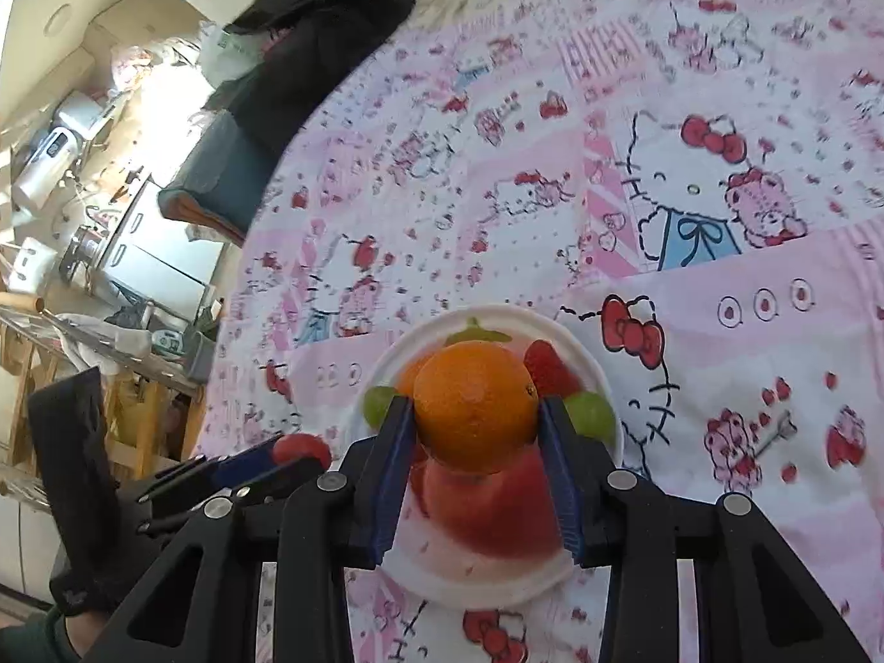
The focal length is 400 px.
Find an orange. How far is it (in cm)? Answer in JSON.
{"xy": [476, 396], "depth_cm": 11.2}
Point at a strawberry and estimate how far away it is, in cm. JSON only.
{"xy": [550, 376], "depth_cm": 20.7}
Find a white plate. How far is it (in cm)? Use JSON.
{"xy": [433, 567], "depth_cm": 21.6}
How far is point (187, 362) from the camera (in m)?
1.37
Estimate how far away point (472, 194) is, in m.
0.34
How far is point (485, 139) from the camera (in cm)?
36.1
